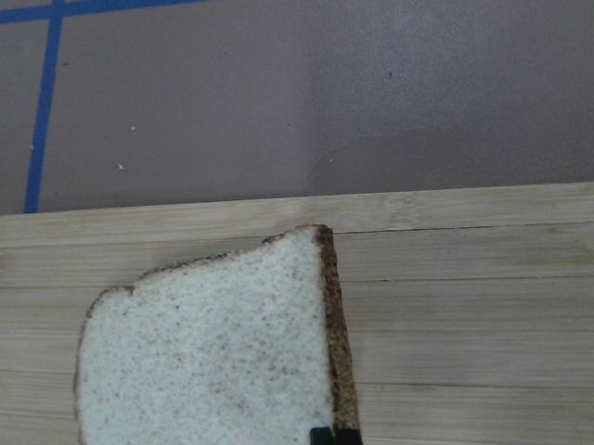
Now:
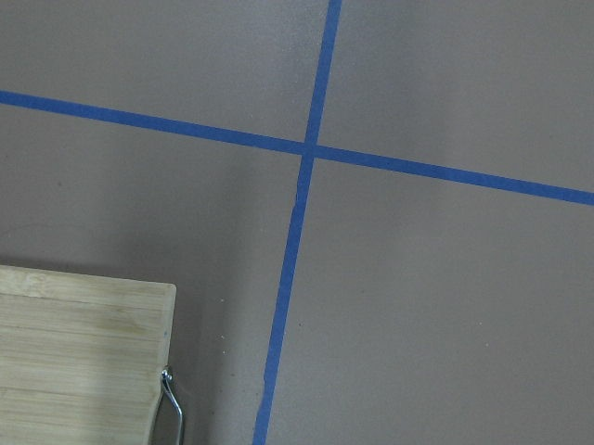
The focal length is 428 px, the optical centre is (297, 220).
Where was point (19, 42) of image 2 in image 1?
out of view
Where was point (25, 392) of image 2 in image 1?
[416, 388]
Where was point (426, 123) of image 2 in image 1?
out of view
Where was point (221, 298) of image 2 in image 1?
out of view
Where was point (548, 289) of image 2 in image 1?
out of view
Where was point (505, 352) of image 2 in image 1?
out of view
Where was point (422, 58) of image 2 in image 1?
out of view
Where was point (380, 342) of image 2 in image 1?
out of view
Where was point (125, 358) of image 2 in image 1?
[584, 312]
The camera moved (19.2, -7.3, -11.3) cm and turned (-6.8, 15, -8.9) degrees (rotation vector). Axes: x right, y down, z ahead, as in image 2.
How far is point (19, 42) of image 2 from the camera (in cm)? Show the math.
Match in image 1: out of view, so can't triangulate
Depth ≈ 33.9 cm
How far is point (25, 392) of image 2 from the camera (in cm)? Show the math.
Match in image 1: (416, 388)
Lens distortion: small
Without the rotation = (416, 388) rotated by (6.8, -15, 8.9) degrees = (278, 334)
Parallax in x = 278 - 25 = 253 px
Pixels from centre = 278 - 297 = -19 px
Depth = (focal length · move right - pixels from centre · move ahead) / parallax = (428 · 19.2 - (-19) · (-11.3)) / 253 = (8217.6 - 214.7) / 253 = 8002.9 / 253 = 31.6 cm
